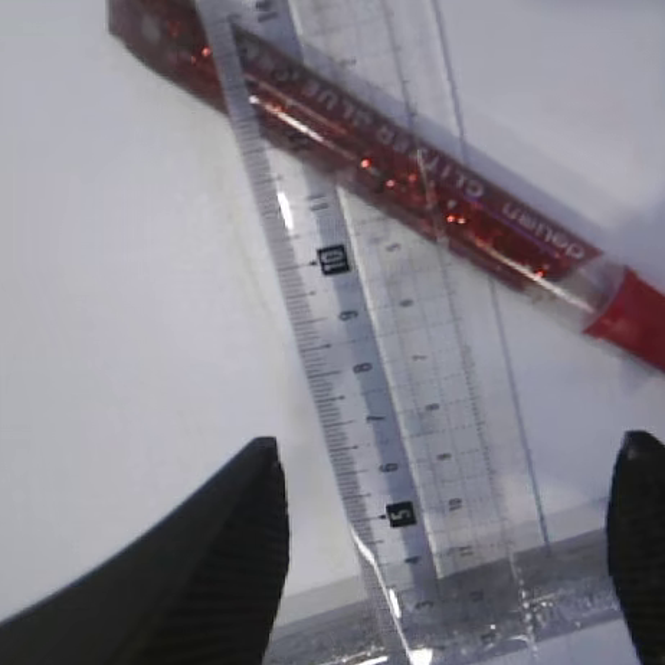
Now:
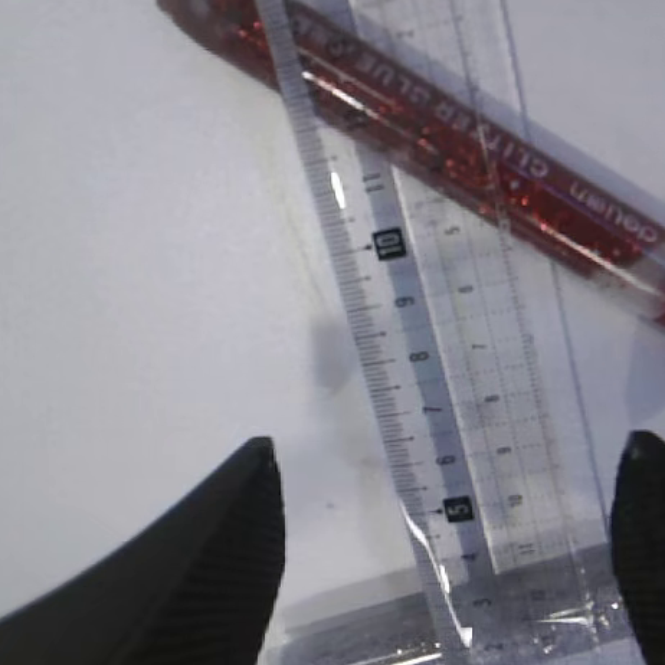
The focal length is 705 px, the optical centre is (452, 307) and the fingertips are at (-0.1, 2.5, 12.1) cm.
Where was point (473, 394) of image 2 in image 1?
[415, 403]
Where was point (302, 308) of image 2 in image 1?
[250, 324]
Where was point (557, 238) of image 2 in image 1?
[492, 254]
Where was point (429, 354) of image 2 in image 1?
[372, 365]
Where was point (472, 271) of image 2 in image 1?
[413, 286]
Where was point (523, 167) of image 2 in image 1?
[459, 188]
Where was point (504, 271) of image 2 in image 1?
[443, 285]
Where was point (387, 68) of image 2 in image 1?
[331, 94]
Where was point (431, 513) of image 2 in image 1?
[374, 518]
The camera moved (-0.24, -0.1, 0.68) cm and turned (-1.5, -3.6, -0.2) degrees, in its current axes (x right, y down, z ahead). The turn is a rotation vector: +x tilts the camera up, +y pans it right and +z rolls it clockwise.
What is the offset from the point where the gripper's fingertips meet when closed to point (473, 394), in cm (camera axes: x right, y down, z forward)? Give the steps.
Same point in image 1: (415, 403)
Lens distortion: small
With the camera's turn undone = (415, 403) rotated by (1.5, 3.6, 0.2) degrees = (459, 384)
Parallax in x = 459 - 473 = -14 px
Pixels from centre = 459 - 452 = 7 px
Depth = (focal length * move right - pixels from centre * move ahead) / parallax = (705 * (-0.24) - 7 * 0.68) / (-14) = (-169.2 - 4.76) / (-14) = -173.96 / (-14) = 12.4 cm
Right of the camera = (x - centre x) * depth / focal length = (473 - 452) * 12.4 / 705 = 0.4 cm
Down from the camera = (y - centre y) * depth / focal length = (394 - 307) * 12.4 / 705 = 1.5 cm
From the fingertips = (right, down, depth) - fingertips = (0.4, 1.5, 12.4) - (-0.1, 2.5, 12.1) = (0.5, -1.0, 0.3) cm
Would the fingertips close on that exact spot? maybe
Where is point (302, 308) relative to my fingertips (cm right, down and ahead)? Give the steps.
Same point in image 1: (250, 324)
Lens distortion: small
With the camera's turn undone = (250, 324) rotated by (1.5, 3.6, 0.2) degrees = (297, 305)
Parallax in x = 297 - 302 = -5 px, too small to triangulate
Depth ≈ 13.5 cm
Right of the camera = (x - centre x) * depth / focal length = (302 - 452) * 13.5 / 705 = -2.9 cm
Down from the camera = (y - centre y) * depth / focal length = (308 - 307) * 13.5 / 705 = 0.0 cm
From the fingertips = (right, down, depth) - fingertips = (-2.9, 0.0, 13.5) - (-0.1, 2.5, 12.1) = (-2.8, -2.5, 1.4) cm
Would the fingertips close on that exact spot? no
